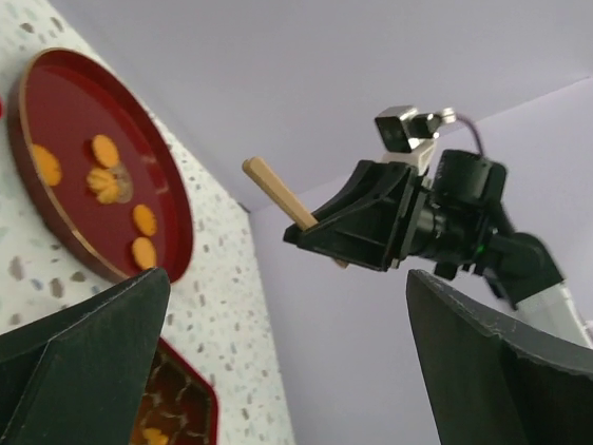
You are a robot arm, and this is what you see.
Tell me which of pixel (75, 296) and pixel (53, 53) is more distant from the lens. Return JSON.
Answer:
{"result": "pixel (53, 53)"}
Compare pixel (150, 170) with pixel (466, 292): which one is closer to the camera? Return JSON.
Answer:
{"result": "pixel (150, 170)"}
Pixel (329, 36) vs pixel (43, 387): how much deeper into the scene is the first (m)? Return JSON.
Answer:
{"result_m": 0.607}
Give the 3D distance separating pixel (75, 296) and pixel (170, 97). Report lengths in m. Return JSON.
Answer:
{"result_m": 0.448}
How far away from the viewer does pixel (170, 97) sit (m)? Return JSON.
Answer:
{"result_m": 0.726}
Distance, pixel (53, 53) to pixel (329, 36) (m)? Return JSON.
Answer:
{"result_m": 0.420}
